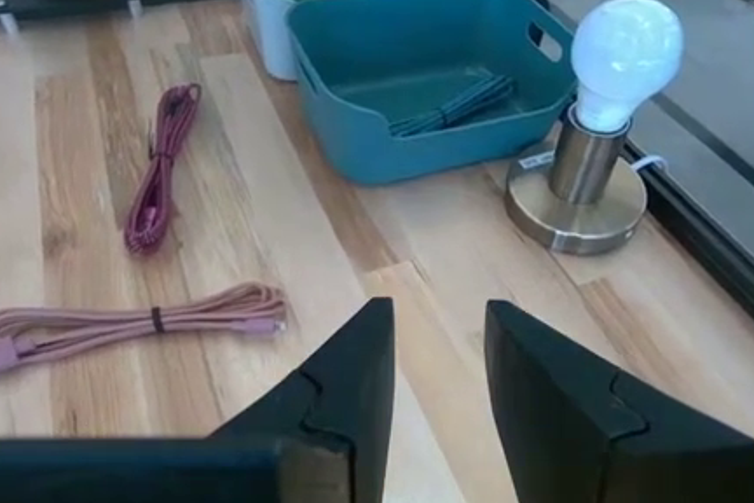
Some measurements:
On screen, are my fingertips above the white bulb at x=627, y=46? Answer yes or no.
No.

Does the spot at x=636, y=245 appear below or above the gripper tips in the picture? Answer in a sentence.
The spot at x=636, y=245 appears above the gripper tips in the picture.

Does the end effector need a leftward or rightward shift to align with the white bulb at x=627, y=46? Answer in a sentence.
In the photo, the white bulb at x=627, y=46 is found to the right of the gripper.

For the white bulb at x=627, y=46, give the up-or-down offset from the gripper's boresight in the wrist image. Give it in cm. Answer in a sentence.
In the wrist view, the vertical jog that puts the tool tip in line with the white bulb at x=627, y=46 is 3.8 centimeters up.

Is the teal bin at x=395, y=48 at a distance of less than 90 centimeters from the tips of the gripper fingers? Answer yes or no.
yes

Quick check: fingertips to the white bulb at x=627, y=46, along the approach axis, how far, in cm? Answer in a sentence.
Along the tool axis, the white bulb at x=627, y=46 sits beyond the tool tip by 21.8 centimeters.

